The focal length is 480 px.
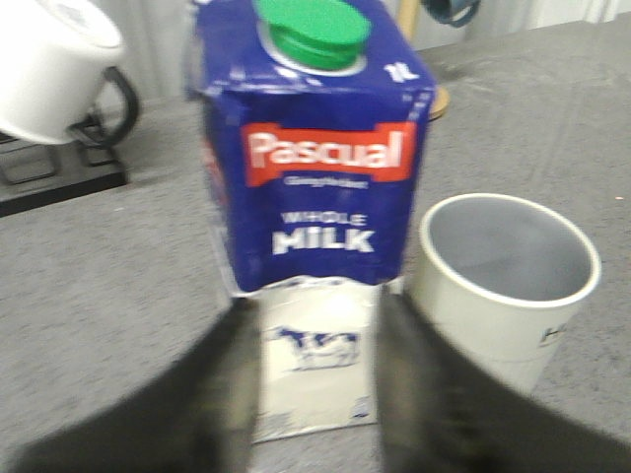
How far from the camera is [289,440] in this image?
0.825ft

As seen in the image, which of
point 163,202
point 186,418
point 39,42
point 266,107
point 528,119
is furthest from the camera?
point 528,119

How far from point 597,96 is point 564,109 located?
0.075 metres

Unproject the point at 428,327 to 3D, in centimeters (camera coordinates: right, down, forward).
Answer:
(2.3, 2.3, 9.9)

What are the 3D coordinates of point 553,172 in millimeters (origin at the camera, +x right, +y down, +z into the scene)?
(226, -40, 465)

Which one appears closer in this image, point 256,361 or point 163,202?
point 256,361

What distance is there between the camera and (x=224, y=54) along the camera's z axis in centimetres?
14.4

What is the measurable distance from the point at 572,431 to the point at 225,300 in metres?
0.277

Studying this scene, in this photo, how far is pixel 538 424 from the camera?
6.7cm

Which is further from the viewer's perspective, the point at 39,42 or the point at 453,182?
the point at 453,182

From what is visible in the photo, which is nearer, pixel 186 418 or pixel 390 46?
pixel 186 418

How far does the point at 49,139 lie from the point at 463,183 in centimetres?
34.3

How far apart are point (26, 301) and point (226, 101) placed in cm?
26.1

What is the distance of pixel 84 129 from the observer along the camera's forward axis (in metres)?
0.370

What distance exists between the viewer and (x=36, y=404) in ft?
0.863

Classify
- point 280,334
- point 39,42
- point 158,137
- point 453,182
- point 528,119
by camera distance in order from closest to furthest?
1. point 280,334
2. point 39,42
3. point 453,182
4. point 158,137
5. point 528,119

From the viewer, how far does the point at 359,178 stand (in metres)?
0.156

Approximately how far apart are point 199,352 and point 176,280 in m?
0.260

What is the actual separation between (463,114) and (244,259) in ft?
1.479

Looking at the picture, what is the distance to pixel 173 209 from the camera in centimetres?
40.0

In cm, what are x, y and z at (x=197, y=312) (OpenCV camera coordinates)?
(-7.7, 6.4, 31.6)

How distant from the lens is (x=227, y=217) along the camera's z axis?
0.163m

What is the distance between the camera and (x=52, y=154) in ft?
1.450
